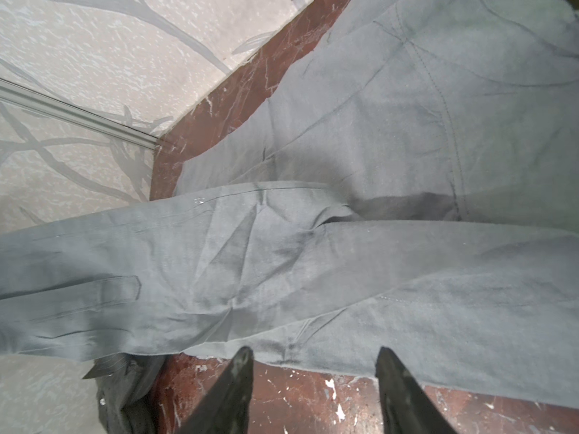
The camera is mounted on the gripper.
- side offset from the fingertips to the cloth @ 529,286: 14.5 cm right
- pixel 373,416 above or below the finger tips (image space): below
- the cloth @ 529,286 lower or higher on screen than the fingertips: higher
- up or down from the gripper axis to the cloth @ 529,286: down
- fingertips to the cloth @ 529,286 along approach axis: 6.2 cm
